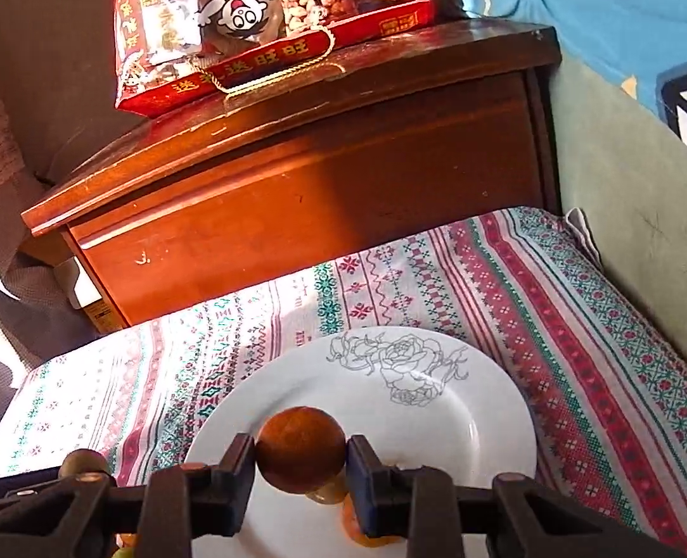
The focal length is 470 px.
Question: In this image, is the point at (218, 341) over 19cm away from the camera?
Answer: yes

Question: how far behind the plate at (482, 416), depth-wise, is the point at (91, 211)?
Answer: 14.7cm

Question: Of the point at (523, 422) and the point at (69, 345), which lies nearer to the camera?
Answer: the point at (523, 422)

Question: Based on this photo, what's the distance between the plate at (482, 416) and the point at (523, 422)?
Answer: 2.5cm

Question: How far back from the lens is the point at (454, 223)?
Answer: 40.3cm

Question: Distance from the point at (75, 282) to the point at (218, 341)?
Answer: 32.7cm

